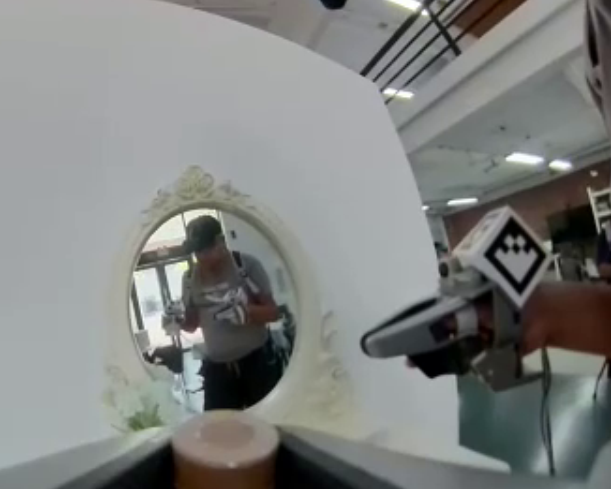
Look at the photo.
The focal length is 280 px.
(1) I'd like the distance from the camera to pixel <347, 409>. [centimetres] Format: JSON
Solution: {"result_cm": 79.5}
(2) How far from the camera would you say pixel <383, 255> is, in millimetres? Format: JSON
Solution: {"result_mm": 1028}
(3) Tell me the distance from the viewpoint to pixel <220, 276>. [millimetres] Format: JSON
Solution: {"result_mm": 726}
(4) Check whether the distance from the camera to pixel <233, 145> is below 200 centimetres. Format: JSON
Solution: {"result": true}
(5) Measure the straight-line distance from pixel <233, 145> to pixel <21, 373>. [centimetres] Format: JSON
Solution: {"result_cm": 87.8}
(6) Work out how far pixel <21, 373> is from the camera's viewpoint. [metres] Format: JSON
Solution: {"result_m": 0.415}
